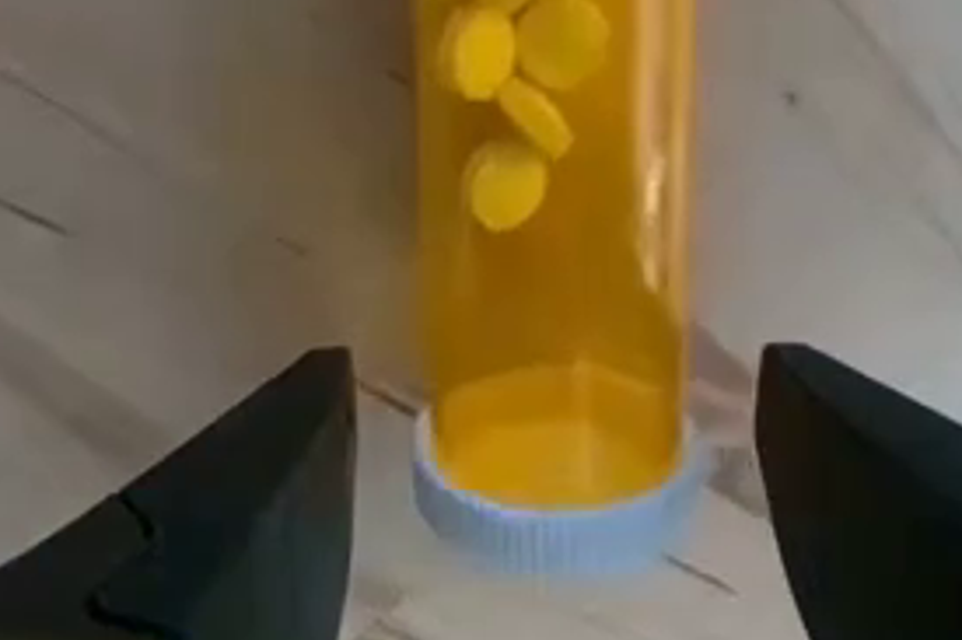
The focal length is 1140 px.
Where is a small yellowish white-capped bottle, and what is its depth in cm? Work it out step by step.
Pixel: (557, 470)
Edges: (422, 191), (688, 190)
Size in pixels = √((688 - 422)² + (191 - 190)²) = 266 px
Real size ≈ 2.5 cm
Distance = focal length × real size / size in pixels = 1140 × 2.5 / 266 = 10.7 cm
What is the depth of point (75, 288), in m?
0.109
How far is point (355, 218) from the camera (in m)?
0.111
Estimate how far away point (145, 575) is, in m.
0.063
